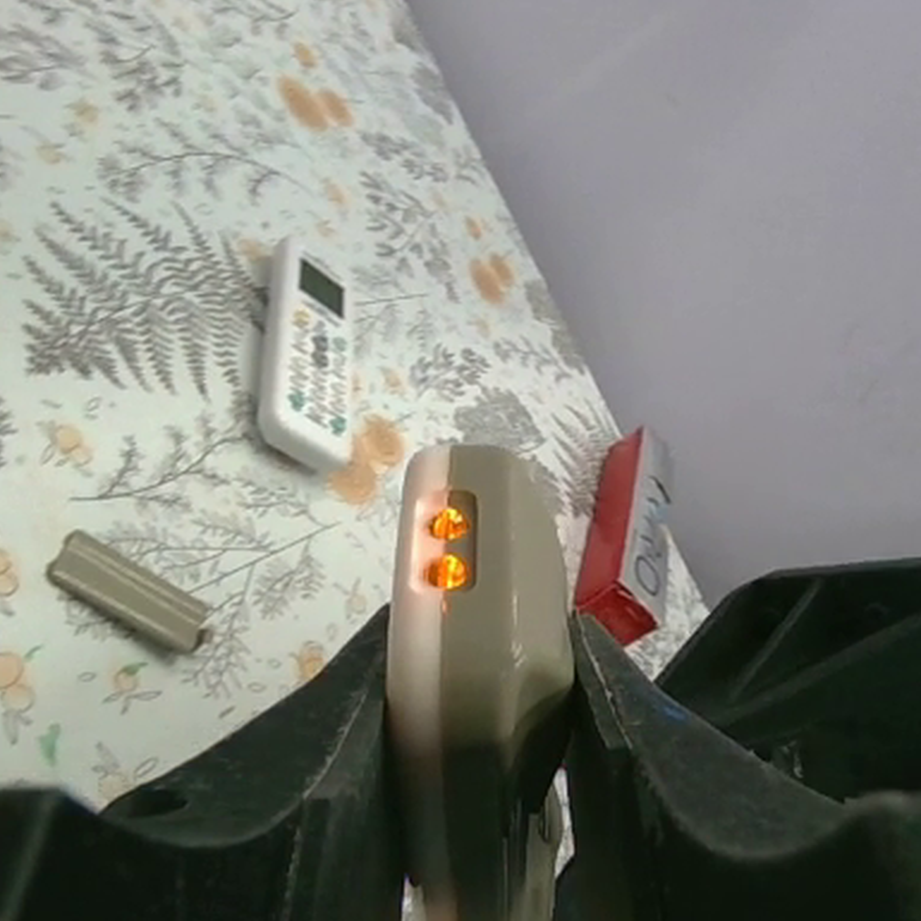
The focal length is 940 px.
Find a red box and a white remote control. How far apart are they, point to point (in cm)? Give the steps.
Red box: at (627, 534), depth ≈ 62.0 cm
White remote control: at (309, 362), depth ≈ 44.6 cm
Difference in the image plane ≈ 19.4 cm
Depth difference = 62.0 − 44.6 = 17.4 cm
Straight-line distance = √(difference in the image plane² + depth difference²) = √(19.4² + 17.4²) = 26.1 cm
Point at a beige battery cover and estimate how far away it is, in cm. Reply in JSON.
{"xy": [130, 592], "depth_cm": 33.3}
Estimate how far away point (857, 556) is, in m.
0.777
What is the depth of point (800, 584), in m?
0.231
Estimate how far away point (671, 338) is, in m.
0.813
